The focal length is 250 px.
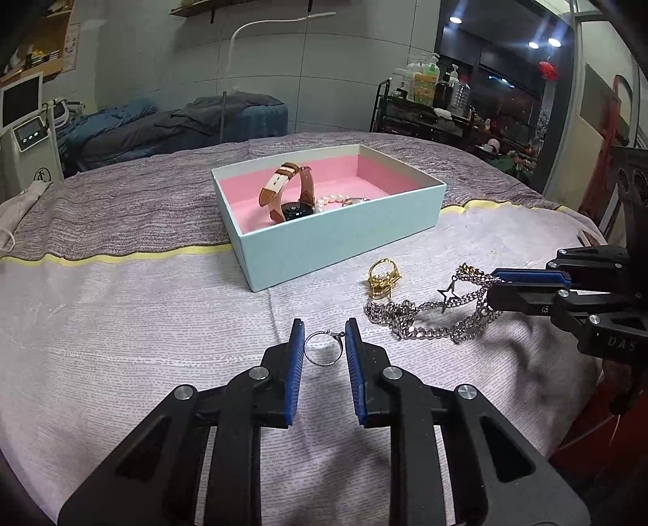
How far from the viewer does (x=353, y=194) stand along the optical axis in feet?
0.97

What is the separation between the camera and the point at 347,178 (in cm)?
33.1

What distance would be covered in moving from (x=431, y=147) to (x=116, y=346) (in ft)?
2.15

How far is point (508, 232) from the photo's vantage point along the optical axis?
0.24 m

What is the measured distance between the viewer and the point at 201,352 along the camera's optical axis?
0.13 metres

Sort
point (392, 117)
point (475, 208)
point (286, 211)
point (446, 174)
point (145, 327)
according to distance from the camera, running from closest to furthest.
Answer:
point (145, 327)
point (286, 211)
point (475, 208)
point (446, 174)
point (392, 117)

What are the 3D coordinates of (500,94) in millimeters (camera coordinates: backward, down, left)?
(-2814, -2991, -3172)

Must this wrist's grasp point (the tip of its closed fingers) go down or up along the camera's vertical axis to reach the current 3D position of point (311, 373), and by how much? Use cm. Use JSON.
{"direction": "down", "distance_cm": 2.6}

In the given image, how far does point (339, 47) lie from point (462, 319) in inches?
59.69

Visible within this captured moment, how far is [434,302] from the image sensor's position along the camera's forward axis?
0.17 meters

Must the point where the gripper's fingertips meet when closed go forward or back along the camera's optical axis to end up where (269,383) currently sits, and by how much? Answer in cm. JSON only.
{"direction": "back", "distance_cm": 5.3}

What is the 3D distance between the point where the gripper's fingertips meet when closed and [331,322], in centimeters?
2.3

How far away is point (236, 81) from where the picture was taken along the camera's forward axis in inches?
48.14

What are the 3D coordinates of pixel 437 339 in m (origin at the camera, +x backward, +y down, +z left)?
(-0.143, 0.050, -0.073)

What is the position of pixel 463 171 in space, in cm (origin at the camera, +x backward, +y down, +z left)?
(-47.0, -20.3, -31.7)

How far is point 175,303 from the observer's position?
15.3 centimetres

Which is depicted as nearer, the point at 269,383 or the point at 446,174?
the point at 269,383

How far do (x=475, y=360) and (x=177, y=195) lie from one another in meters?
0.36

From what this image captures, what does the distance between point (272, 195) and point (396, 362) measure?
0.521ft

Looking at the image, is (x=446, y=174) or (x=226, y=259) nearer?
(x=226, y=259)

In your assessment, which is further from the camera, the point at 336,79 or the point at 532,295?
the point at 336,79

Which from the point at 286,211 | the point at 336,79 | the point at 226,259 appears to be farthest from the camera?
the point at 336,79

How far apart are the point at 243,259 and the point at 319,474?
0.429 ft

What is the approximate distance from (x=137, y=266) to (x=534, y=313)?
0.30 m

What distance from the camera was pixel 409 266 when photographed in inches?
7.71

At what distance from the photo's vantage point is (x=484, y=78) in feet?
9.11

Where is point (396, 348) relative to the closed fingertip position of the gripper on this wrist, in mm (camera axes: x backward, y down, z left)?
(-9, 18, -44)
